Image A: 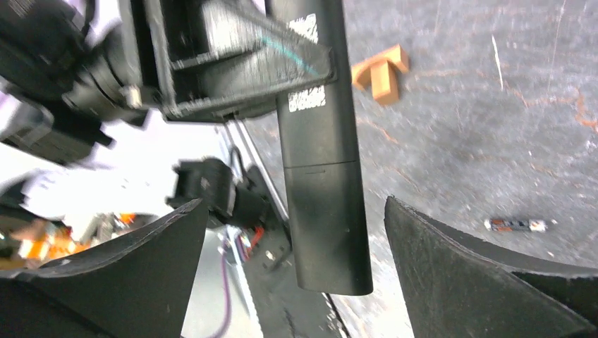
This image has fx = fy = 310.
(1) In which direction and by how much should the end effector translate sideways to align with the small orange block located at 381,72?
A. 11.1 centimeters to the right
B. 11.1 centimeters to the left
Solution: A. 11.1 centimeters to the right
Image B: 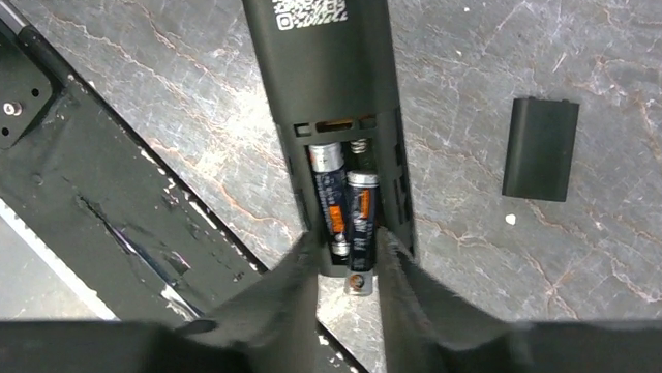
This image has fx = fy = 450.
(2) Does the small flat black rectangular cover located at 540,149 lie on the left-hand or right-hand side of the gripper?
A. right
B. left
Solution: A. right
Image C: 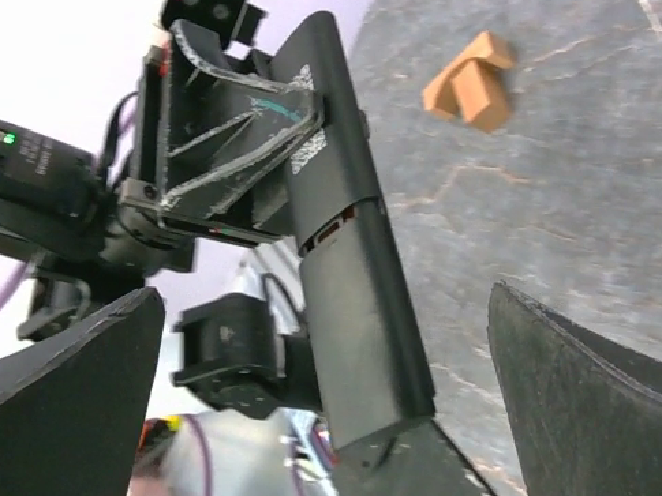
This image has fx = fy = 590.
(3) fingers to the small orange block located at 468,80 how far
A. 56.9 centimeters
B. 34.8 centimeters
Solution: B. 34.8 centimeters
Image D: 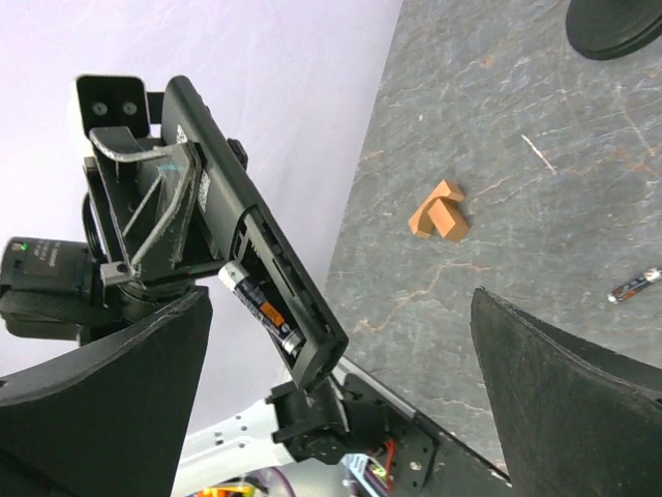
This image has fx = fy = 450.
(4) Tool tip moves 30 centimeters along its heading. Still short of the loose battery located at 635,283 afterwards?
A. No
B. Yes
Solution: A. No
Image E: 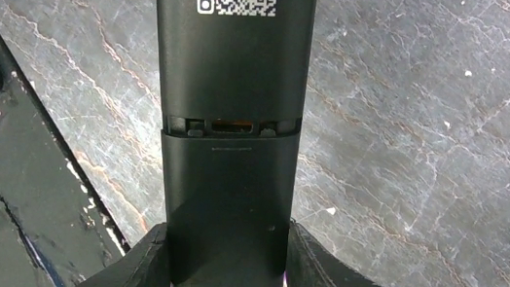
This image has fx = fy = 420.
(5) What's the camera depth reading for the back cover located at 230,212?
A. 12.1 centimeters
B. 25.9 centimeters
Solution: A. 12.1 centimeters
